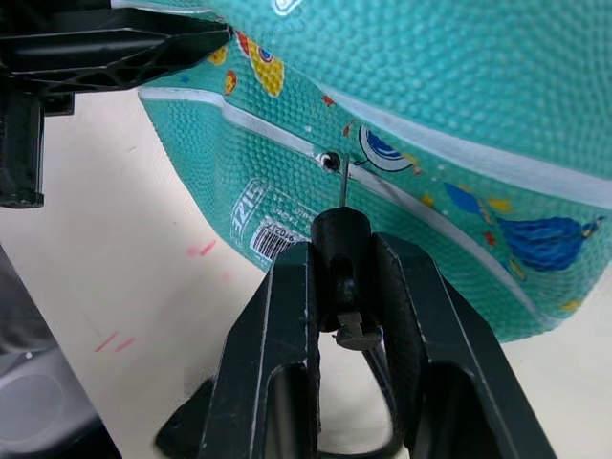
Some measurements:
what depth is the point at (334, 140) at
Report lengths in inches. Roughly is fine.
~5 inches
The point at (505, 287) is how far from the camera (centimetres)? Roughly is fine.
~10 centimetres
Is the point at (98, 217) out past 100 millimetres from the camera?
yes
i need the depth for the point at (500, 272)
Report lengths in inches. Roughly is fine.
~4 inches
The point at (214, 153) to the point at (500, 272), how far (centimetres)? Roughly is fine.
~10 centimetres
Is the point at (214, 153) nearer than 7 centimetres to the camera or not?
no
